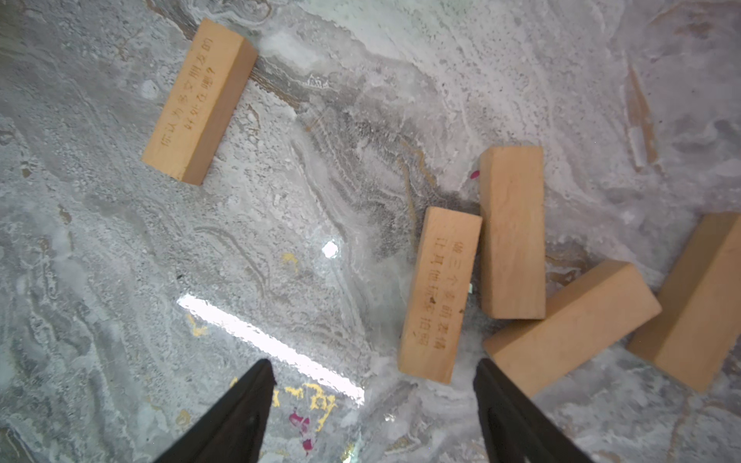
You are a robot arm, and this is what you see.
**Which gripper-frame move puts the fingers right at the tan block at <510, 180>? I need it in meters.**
0.065m right / 0.051m up / 0.056m forward

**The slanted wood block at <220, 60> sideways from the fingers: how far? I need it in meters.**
0.076m left

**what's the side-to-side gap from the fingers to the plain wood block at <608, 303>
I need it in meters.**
0.107m right

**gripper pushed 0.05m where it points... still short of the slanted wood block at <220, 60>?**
yes

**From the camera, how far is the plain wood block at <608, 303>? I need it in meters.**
0.118m

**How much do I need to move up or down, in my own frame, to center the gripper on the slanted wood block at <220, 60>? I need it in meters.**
0.099m up

